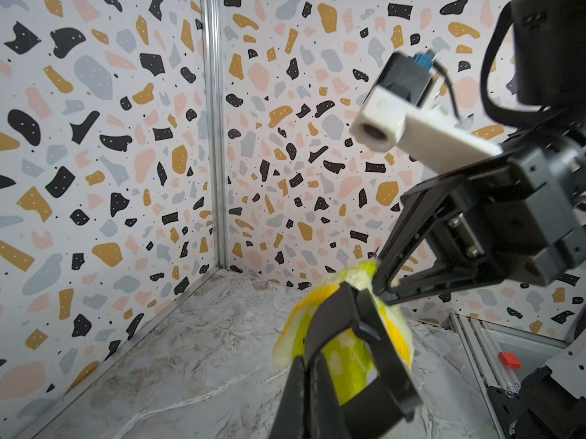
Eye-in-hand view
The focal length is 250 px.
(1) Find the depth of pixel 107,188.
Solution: 46.9 centimetres
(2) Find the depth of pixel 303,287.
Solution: 80.1 centimetres
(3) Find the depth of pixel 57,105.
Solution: 38.4 centimetres
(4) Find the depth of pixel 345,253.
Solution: 73.0 centimetres
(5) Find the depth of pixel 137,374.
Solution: 46.7 centimetres
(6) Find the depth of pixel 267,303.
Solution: 66.5 centimetres
